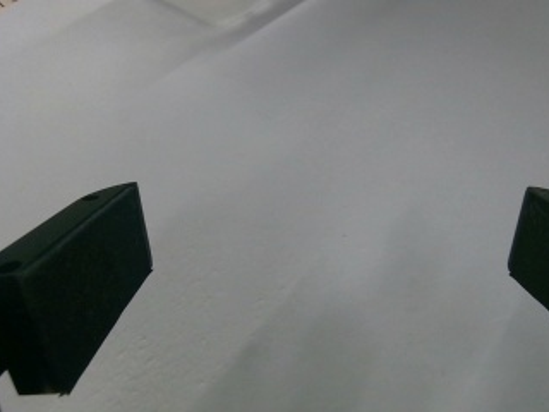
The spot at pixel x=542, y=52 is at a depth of 20 centimetres.
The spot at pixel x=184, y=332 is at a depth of 15 centimetres.
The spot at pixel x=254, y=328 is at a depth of 14 centimetres.
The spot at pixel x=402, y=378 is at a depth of 12 centimetres.
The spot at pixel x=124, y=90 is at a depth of 24 centimetres.
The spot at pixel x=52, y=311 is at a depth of 7 centimetres.
